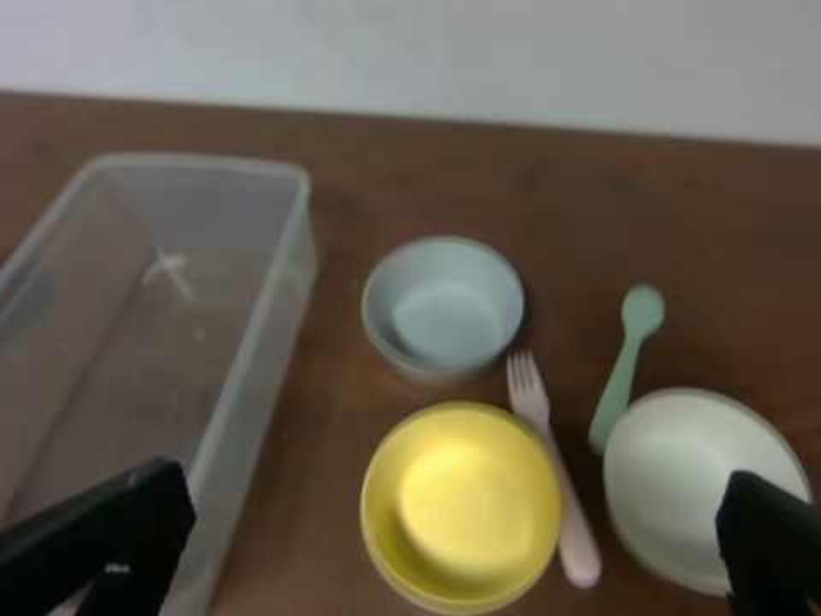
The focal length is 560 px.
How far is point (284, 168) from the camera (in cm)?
40.8
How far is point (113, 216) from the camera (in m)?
0.44
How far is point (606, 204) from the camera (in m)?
0.52
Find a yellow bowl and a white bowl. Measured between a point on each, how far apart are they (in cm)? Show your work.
Yellow bowl: pixel (460, 503), depth ≈ 36.4 cm
White bowl: pixel (700, 488), depth ≈ 36.7 cm
Difference in the image plane ≈ 16.0 cm
Depth difference = 36.7 − 36.4 = 0.3 cm
Total distance = √(difference in the image plane² + depth difference²) = √(16.0² + 0.3²) = 16.0 cm
